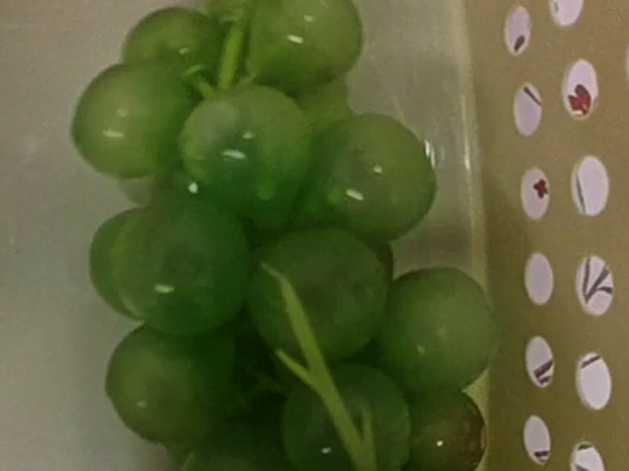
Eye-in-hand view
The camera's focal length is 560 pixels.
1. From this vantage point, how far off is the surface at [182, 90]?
87 mm
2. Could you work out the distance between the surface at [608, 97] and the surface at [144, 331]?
77 mm
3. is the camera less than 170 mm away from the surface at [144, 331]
yes
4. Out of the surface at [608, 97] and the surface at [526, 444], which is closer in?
the surface at [608, 97]
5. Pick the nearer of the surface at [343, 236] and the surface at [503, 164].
the surface at [343, 236]
